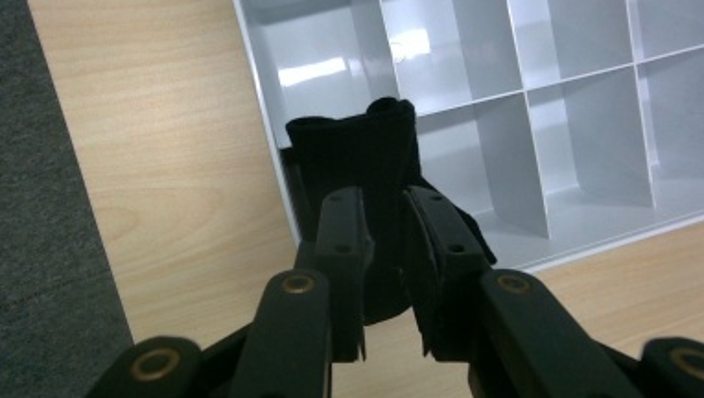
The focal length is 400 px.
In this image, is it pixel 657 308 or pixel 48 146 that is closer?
pixel 657 308

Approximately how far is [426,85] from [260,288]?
0.158 m

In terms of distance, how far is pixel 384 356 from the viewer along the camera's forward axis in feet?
0.849

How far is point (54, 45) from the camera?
204 mm

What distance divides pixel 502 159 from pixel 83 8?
0.241 metres

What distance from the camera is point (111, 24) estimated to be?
20.7 cm

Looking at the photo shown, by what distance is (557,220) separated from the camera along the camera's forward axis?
8.89 inches

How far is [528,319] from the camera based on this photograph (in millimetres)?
62

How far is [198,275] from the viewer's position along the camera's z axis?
0.760 ft

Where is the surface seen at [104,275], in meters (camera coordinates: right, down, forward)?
(-0.543, 0.168, 0.857)

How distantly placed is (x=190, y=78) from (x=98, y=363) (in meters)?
0.934

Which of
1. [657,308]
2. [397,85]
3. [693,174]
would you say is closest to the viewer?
[397,85]

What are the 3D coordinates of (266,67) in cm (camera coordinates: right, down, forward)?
(-4.8, -7.3, 21.9)

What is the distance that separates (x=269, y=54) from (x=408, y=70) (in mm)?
81

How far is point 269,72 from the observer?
221mm

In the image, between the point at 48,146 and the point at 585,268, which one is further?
the point at 48,146

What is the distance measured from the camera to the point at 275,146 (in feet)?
0.512
